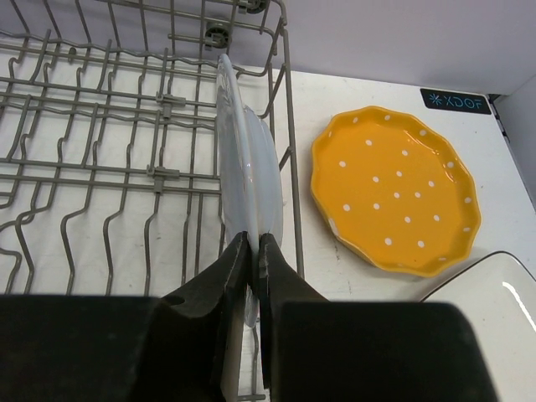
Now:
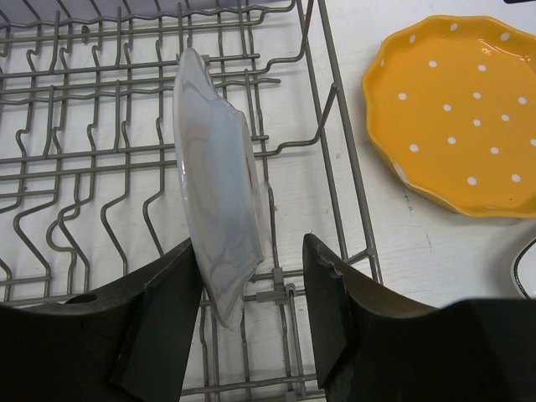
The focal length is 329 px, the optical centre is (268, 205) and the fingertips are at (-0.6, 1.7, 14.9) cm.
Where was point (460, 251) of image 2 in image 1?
[372, 298]
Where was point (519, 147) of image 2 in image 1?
[425, 220]
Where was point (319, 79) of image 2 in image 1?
[278, 137]
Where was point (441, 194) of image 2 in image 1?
[363, 249]
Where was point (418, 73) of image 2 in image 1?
[356, 147]
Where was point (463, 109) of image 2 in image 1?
[387, 182]
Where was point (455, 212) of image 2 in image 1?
[372, 265]
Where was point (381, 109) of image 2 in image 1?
[324, 171]
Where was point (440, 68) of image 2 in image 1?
[374, 147]
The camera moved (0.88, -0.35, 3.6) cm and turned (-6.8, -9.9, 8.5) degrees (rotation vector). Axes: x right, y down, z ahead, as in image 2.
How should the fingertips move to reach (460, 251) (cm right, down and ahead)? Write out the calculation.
Match in image 1: (372, 298)
Lens distortion: small
Without the rotation = (372, 298) rotated by (6.8, 9.9, -8.5) degrees = (446, 241)
Shift in x = 446 - 460 = -14 px
Pixels from centre = 446 - 268 = 178 px
Depth = (focal length * move right - pixels from centre * move ahead) / shift = (329 * 0.88 - 178 * 3.6) / (-14) = (289.52 - 640.8) / (-14) = -351.28 / (-14) = 25.1 cm
Right of the camera ~ 14.8 cm
Down from the camera ~ 3.5 cm
From the fingertips = (right, down, depth) - fingertips = (14.8, 3.5, 25.1) - (-0.6, 1.7, 14.9) = (15.4, 1.8, 10.2) cm
If I closed now, would that point be between the fingertips? no
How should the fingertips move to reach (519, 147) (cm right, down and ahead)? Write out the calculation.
Match in image 1: (425, 220)
Lens distortion: small, but the point shifts too little to triangulate reliably
Depth by eye ~ 27.7 cm
Right of the camera ~ 21.5 cm
Down from the camera ~ -5.0 cm
From the fingertips = (right, down, depth) - fingertips = (21.5, -5.0, 27.7) - (-0.6, 1.7, 14.9) = (22.1, -6.7, 12.8) cm
If I closed now, would that point be between the fingertips? no
